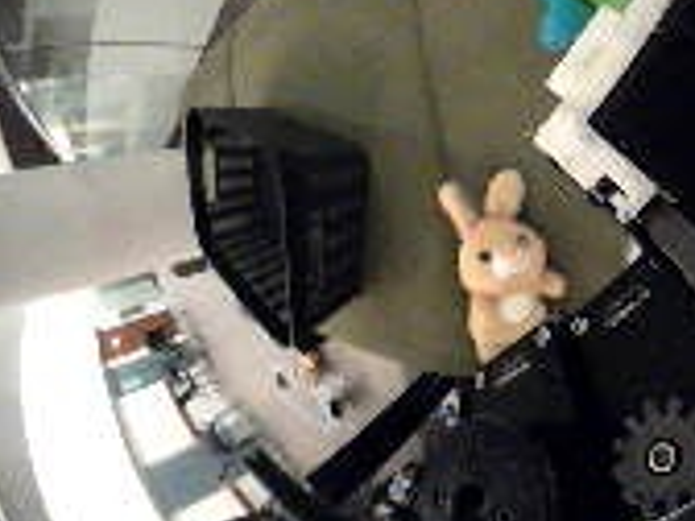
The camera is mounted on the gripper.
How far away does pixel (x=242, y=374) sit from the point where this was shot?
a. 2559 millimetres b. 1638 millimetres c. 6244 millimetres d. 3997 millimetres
d
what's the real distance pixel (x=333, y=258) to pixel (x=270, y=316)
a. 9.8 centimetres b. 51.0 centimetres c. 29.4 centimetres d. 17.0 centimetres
d
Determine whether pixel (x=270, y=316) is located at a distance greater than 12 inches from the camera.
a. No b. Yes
b
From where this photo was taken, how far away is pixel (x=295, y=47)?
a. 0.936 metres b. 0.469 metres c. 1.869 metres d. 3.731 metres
b
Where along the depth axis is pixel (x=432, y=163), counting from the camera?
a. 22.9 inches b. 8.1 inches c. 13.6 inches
c
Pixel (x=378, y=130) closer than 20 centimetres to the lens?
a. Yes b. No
b
